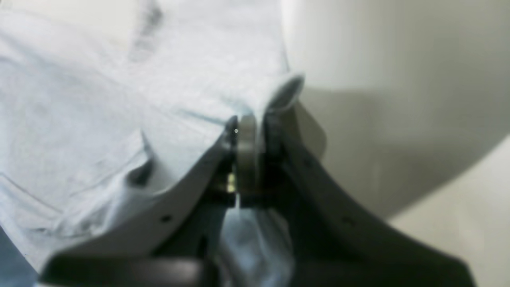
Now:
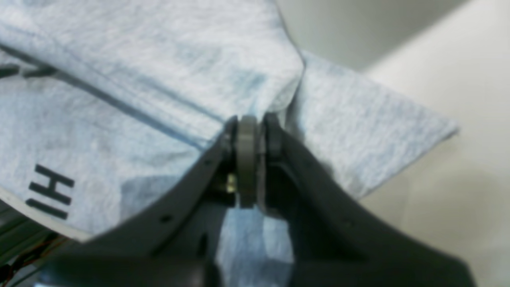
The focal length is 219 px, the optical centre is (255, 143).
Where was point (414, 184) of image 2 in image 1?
out of view
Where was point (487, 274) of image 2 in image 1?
out of view
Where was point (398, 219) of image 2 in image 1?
out of view
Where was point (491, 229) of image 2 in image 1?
out of view
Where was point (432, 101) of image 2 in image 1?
out of view
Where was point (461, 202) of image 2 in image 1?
out of view
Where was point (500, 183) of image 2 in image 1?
out of view
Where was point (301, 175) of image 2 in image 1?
on the gripper
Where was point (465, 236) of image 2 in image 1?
out of view
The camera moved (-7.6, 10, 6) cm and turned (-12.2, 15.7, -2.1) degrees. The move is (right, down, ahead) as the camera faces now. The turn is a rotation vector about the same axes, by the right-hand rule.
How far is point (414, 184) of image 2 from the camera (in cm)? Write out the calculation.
Match in image 1: out of view, so can't triangulate
Estimated depth ≈ 14.5 cm
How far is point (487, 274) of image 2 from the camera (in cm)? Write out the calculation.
Match in image 1: out of view, so can't triangulate
Estimated depth ≈ 15.6 cm
